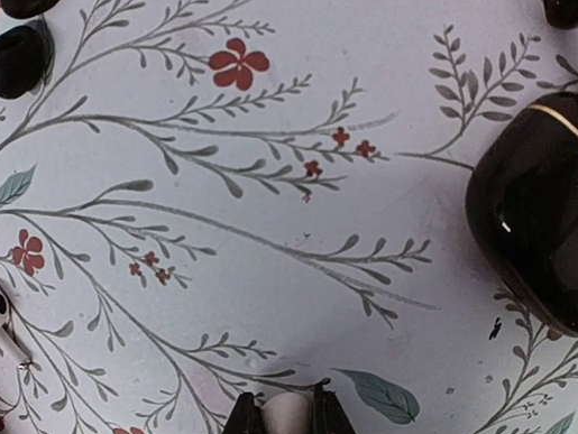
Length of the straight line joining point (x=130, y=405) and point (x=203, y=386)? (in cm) ~2.9 cm
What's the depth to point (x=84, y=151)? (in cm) ~9.7 cm
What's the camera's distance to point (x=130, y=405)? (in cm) ~10.4 cm
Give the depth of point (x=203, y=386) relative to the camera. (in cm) ~10.0 cm
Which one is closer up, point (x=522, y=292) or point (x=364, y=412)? point (x=522, y=292)
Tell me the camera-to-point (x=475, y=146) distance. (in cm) ~8.3 cm
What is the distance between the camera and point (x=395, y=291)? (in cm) ~9.0 cm
